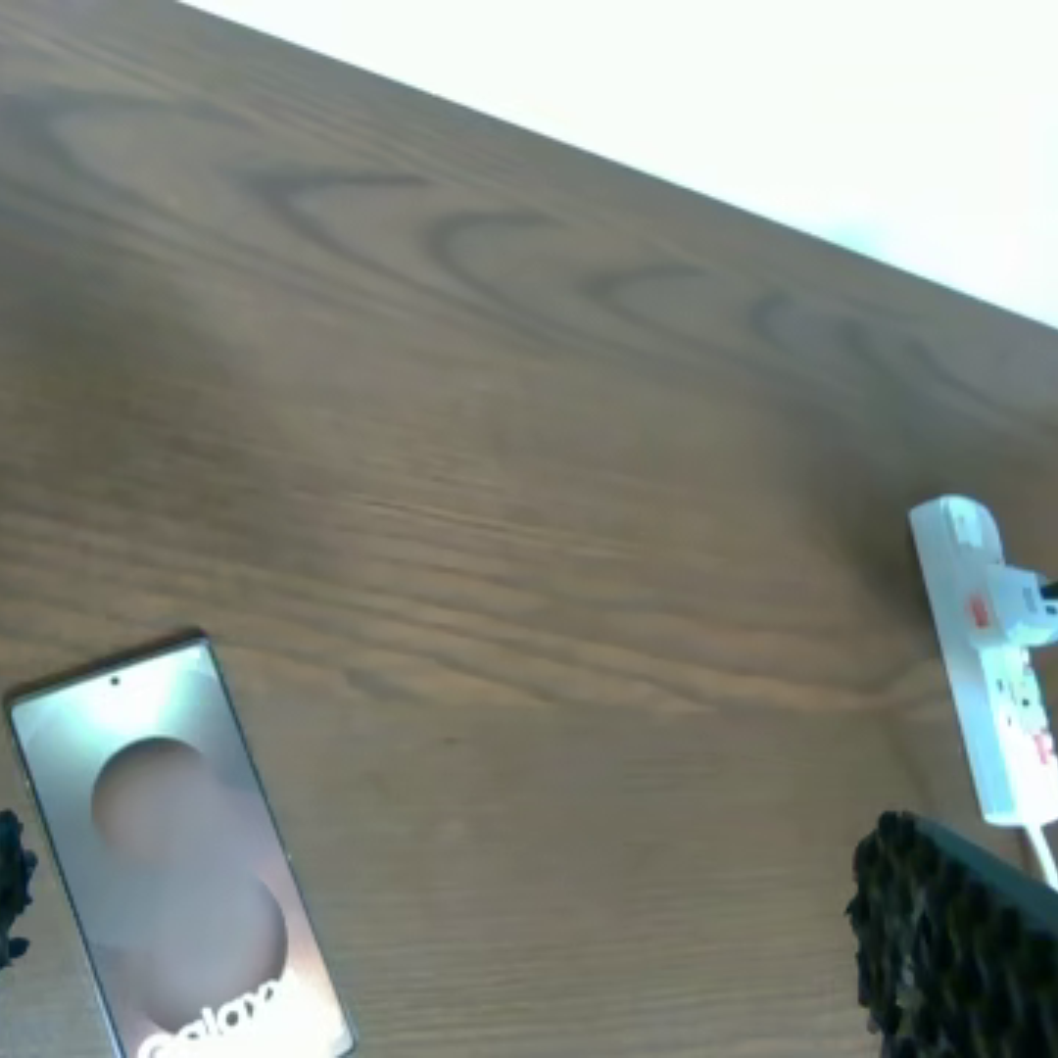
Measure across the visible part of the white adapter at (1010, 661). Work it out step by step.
Real size ~ 20.3 cm
Endpoints: (971, 499), (1050, 822)
Size in pixels = sqrt((1050 - 971)**2 + (822 - 499)**2) = 333 px
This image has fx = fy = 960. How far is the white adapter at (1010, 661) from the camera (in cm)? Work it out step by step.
Distance = focal length * real size / size in pixels = 960 * 20.3 / 333 = 58.5 cm
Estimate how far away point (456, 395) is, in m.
0.48
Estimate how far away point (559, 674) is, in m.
0.46
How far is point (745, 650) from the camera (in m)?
0.52
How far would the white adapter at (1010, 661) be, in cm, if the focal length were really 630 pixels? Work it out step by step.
Distance = focal length * real size / size in pixels = 630 * 20.3 / 333 = 38.4 cm
